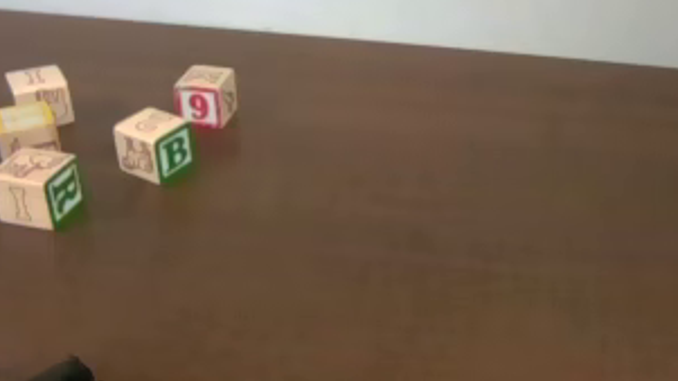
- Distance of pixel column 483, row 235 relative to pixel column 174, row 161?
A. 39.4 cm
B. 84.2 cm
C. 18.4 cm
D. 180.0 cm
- C
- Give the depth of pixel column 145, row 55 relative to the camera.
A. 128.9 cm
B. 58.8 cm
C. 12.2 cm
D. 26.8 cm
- B
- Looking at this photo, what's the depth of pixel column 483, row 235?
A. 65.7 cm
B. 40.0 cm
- B
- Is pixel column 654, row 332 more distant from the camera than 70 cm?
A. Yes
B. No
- B
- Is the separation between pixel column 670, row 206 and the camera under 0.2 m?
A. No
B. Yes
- A
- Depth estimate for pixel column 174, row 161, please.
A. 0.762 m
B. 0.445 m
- B
